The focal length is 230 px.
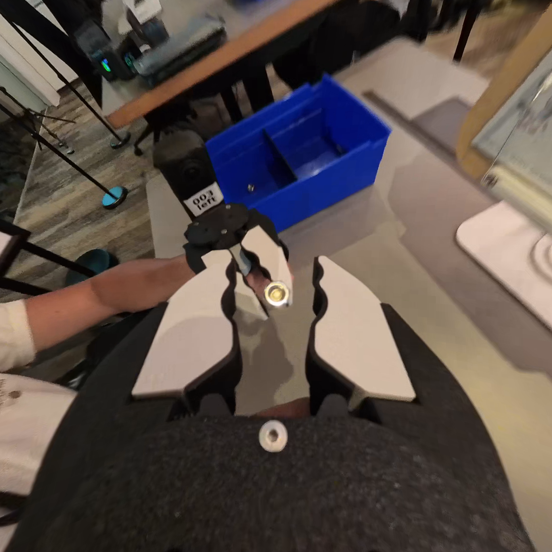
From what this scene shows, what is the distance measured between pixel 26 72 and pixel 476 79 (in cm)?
525.2

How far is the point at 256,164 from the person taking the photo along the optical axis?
0.51 m

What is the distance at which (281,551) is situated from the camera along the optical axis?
0.119ft

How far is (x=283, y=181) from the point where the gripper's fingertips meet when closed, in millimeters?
394

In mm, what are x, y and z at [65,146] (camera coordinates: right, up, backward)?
(-2525, 1561, -2784)

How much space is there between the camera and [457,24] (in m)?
1.60

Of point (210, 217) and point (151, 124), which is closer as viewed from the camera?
point (210, 217)

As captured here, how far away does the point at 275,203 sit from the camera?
0.36 metres

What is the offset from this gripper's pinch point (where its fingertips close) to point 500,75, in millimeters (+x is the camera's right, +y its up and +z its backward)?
(217, 183, -80)

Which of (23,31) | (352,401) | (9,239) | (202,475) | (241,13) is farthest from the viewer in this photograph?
(23,31)

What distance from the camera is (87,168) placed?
240.5 cm

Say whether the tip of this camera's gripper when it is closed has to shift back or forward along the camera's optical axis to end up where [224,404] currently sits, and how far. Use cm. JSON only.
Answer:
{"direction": "back", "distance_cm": 8.5}

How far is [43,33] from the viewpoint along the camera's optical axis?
1349 mm

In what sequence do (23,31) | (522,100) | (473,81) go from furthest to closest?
1. (23,31)
2. (473,81)
3. (522,100)

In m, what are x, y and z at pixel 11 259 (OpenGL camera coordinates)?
(-0.596, 0.037, -0.521)

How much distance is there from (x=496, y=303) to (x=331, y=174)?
0.929 feet

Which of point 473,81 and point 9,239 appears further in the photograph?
point 9,239

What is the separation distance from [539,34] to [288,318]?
381 millimetres

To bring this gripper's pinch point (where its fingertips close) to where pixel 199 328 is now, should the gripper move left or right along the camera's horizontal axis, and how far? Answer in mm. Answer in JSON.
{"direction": "left", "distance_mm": 26}

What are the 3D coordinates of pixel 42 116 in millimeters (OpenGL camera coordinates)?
(-2772, 1899, -2749)

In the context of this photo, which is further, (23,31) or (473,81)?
(23,31)

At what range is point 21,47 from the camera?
3.08m

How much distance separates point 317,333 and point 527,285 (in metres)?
0.38

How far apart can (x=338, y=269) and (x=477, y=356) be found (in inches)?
11.53

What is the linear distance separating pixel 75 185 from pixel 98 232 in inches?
35.99

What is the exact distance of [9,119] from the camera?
10.585ft

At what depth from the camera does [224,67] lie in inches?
21.82
